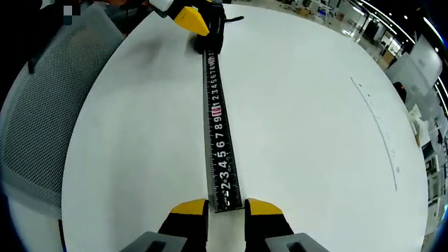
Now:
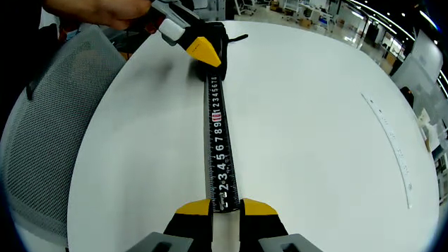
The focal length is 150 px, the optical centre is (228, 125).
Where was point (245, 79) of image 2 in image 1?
[240, 57]
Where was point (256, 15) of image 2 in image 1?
[254, 2]
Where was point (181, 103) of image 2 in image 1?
[178, 77]
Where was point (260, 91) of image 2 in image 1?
[254, 69]
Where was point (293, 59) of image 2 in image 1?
[288, 43]
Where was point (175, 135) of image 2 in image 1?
[172, 105]
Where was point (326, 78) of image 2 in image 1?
[319, 63]
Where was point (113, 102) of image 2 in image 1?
[110, 77]
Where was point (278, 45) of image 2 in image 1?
[274, 29]
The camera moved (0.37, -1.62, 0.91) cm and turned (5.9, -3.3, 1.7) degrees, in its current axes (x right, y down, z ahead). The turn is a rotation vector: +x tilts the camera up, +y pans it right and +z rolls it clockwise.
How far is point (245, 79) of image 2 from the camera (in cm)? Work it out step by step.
Match in image 1: (240, 57)
Lens distortion: too large to triangulate
Estimated depth ≈ 23.7 cm
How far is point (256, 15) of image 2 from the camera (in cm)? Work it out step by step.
Match in image 1: (254, 2)
Lens distortion: too large to triangulate
Estimated depth ≈ 308.8 cm
